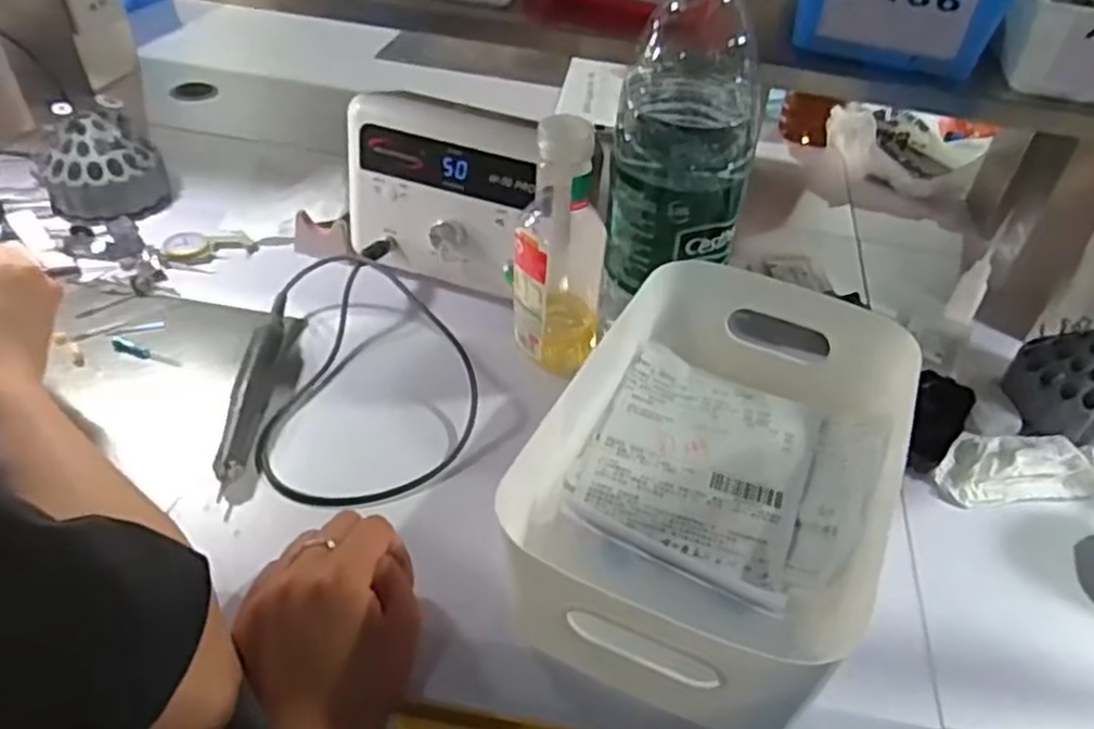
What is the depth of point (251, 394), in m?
0.567
